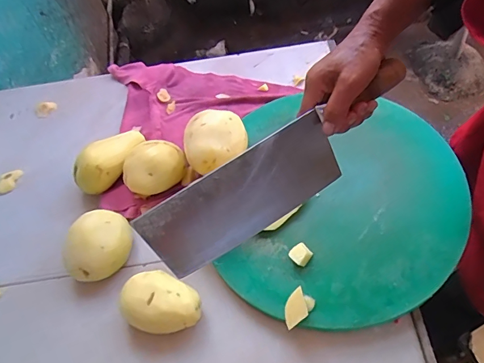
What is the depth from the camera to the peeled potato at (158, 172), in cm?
67.6
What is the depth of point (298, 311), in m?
0.526
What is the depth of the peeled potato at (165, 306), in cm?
55.7
